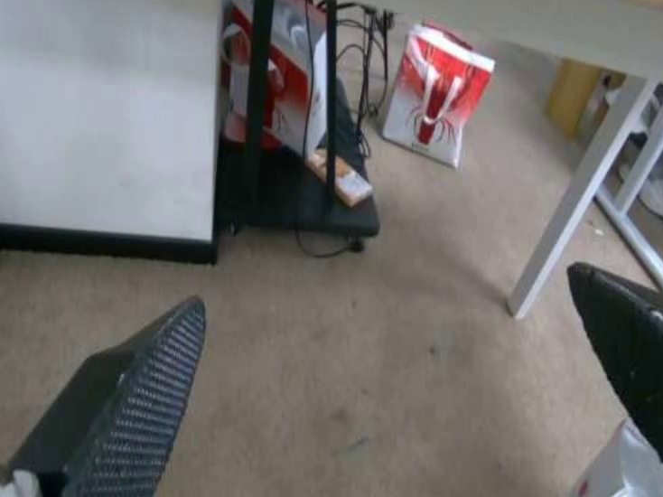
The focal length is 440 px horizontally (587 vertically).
- Relative to the camera, is pixel 285,268 farther off than pixel 159,428?
= Yes
- Verify: pixel 545,90 has smaller depth from the camera than pixel 162,386.
= No
- What's the additional depth of pixel 486,229 compared with pixel 58,473 in cm?
= 130.6
- Where along the depth axis is pixel 541,410, counting from the camera in cm?
= 98.0
- From pixel 285,268, how far is pixel 162,386 in cm?
= 97.3
